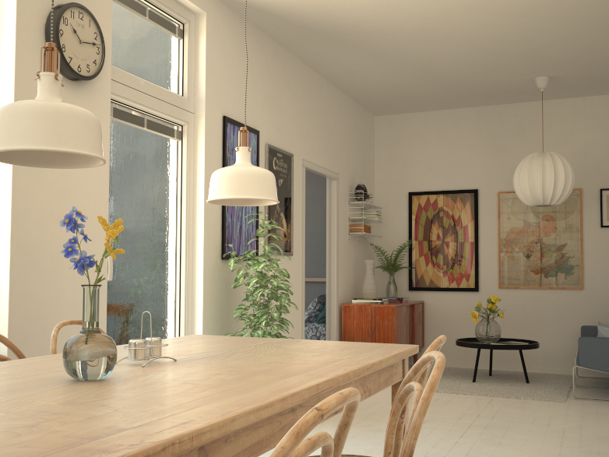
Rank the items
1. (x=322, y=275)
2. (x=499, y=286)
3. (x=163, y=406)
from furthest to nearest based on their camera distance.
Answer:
(x=322, y=275) > (x=499, y=286) > (x=163, y=406)

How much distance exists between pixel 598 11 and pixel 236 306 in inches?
131

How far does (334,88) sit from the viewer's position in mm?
6959

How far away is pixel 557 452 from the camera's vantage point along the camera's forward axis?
3963 millimetres

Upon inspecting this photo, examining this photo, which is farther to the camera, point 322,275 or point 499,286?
point 322,275

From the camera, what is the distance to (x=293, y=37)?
555 cm

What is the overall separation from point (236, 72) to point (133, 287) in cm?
186

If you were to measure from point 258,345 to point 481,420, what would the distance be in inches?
119

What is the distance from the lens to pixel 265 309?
4423mm

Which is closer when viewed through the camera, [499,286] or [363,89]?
[363,89]

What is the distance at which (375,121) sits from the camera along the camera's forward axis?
8.26 metres

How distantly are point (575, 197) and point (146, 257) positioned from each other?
500 cm

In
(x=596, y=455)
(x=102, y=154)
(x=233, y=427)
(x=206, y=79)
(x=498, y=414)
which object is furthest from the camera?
(x=498, y=414)

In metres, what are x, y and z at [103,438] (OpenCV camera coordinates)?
(-0.29, 0.30, 0.97)

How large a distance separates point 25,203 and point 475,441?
9.60 feet

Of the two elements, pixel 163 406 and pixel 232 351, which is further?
pixel 232 351

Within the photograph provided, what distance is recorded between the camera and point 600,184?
7.29 meters

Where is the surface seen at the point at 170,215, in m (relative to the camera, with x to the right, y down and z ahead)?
(-0.85, -0.08, 4.37)

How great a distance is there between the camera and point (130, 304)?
3.96 meters

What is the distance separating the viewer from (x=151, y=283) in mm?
4157

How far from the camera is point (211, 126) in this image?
465 cm

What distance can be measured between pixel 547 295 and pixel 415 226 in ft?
5.24

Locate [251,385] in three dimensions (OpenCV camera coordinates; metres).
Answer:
(-0.11, 0.33, 1.46)
